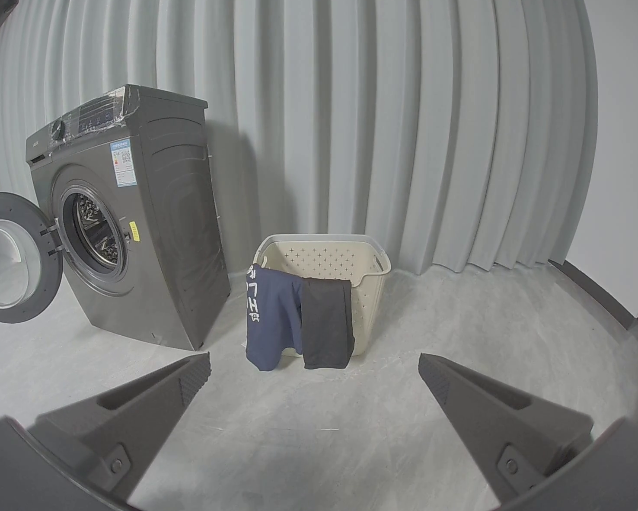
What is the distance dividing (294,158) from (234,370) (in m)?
0.88

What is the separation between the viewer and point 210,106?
0.76 m

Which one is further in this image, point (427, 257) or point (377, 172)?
point (427, 257)

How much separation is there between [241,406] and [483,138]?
142.9 centimetres

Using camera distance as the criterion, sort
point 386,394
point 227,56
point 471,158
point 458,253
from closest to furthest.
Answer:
point 386,394 < point 227,56 < point 471,158 < point 458,253

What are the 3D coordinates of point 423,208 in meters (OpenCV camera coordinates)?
(0.512, -0.223, 1.027)

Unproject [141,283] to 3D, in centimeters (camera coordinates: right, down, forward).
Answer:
(-53.3, 9.1, 56.1)

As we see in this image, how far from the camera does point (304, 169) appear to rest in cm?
93.9

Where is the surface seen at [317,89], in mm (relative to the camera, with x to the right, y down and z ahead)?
(-2, -652, 754)

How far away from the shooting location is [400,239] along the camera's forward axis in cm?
112.7

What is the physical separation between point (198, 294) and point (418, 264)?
105.0 cm

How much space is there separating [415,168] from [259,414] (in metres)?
1.15

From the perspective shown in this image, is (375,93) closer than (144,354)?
No

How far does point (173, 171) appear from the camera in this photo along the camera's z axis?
0.54 m

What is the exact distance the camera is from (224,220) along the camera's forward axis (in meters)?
1.02

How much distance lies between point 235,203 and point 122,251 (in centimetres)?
59.0

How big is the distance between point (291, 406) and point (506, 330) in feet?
3.04

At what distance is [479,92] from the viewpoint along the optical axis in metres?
0.75

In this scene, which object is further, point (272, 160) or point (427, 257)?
point (427, 257)

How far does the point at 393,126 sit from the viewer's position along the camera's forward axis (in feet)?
2.78

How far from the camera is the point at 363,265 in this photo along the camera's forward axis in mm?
813

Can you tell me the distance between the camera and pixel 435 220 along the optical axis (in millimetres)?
1044

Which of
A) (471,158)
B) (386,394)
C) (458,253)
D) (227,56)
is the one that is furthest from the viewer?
(458,253)
